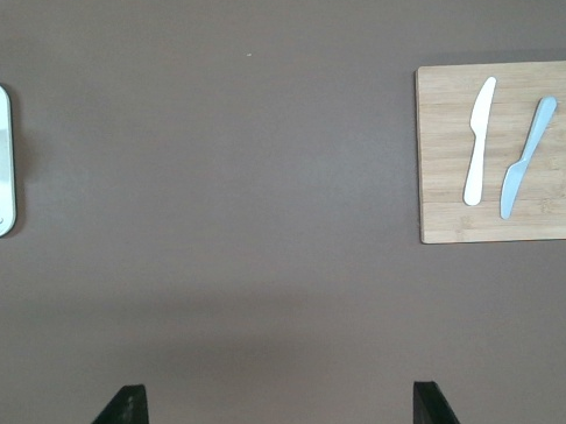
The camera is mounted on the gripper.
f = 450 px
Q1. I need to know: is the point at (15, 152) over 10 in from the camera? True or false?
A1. true

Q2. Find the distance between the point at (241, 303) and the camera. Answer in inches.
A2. approximately 24.8 in

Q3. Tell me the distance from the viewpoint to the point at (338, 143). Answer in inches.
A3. approximately 24.4 in

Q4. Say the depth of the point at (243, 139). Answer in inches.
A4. approximately 24.9 in

